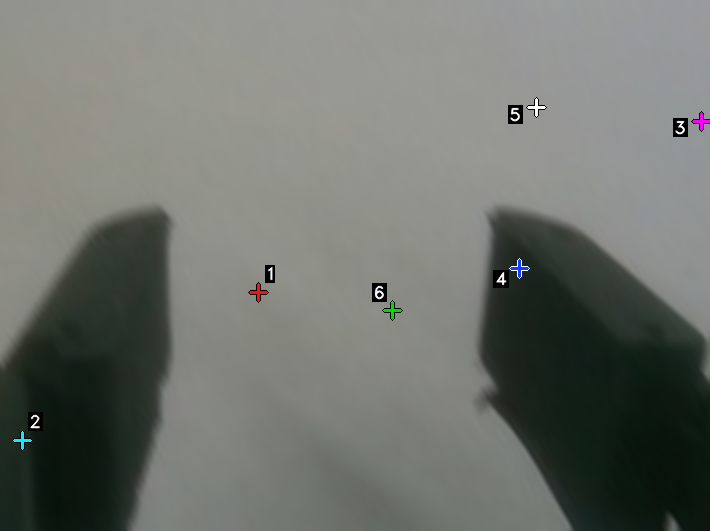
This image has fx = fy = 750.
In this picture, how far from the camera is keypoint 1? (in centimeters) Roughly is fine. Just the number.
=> 17
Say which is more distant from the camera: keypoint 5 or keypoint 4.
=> keypoint 5
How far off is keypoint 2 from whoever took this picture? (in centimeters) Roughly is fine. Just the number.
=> 6
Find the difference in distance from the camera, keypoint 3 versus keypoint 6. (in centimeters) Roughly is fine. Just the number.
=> 4
